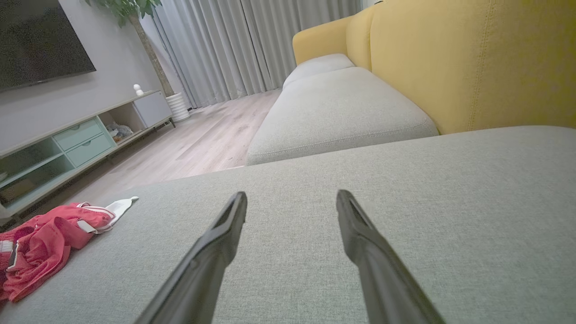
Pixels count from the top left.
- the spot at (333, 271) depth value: 0.229 m
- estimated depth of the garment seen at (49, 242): 0.364 m
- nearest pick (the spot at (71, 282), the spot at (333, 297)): The spot at (333, 297)
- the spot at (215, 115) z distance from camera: 3.007 m
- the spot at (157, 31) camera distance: 3.363 m
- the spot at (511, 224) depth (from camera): 0.217 m
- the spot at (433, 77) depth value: 0.609 m
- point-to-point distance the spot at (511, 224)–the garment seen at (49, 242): 0.659 m
